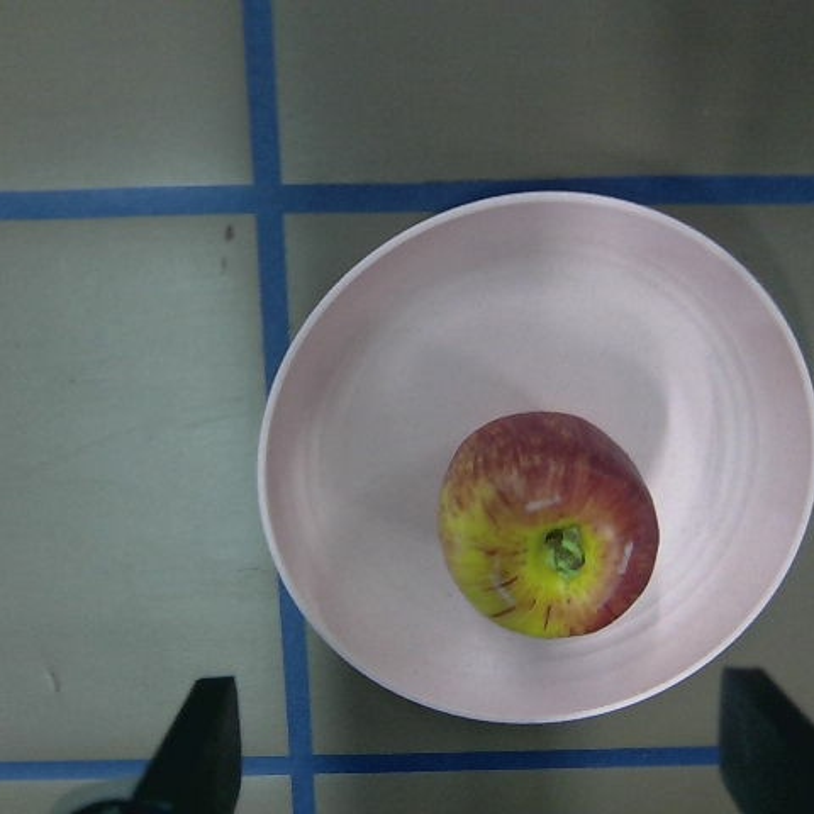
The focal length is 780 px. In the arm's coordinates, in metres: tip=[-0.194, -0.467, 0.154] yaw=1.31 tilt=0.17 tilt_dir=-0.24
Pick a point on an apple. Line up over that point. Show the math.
Apple: at (548, 524)
Spot straight below the gripper: (451, 524)
Offset right in the image: about 0.029 m
Offset up in the image: about 0.003 m
Image right, in the arm's axes = (cos(yaw), sin(yaw)) = (cos(1.31), sin(1.31)) = (0.258, 0.966)
Image up, in the arm's axes = (-sin(yaw), cos(yaw)) = (-0.966, 0.258)
Move = offset right * image right + offset up * image up = 0.029 * (0.258, 0.966) + 0.003 * (-0.966, 0.258) = (0.005, 0.029) m
New position = tip + move = (-0.194, -0.467) + (0.005, 0.029) = (-0.189, -0.438) m
Distance to move = sqrt(0.005^2 + 0.029^2) = 0.029 m
Lined up before moving (within 0.02 m)? 0.029 >= 0.02, so no
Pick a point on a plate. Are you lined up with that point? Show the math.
Plate: at (589, 306)
Spot straight below the gripper: (451, 524)
Offset right in the image: about 0.053 m
Offset up in the image: about 0.058 m
Image right, in the arm's axes = (cos(yaw), sin(yaw)) = (cos(1.31), sin(1.31)) = (0.258, 0.966)
Image up, in the arm's axes = (-sin(yaw), cos(yaw)) = (-0.966, 0.258)
Move = offset right * image right + offset up * image up = 0.053 * (0.258, 0.966) + 0.058 * (-0.966, 0.258) = (-0.042, 0.066) m
New position = tip + move = (-0.194, -0.467) + (-0.042, 0.066) = (-0.236, -0.401) m
Distance to move = sqrt((-0.042)^2 + 0.066^2) = 0.078 m
Lined up (within 0.02 m)? 0.078 >= 0.02, so no
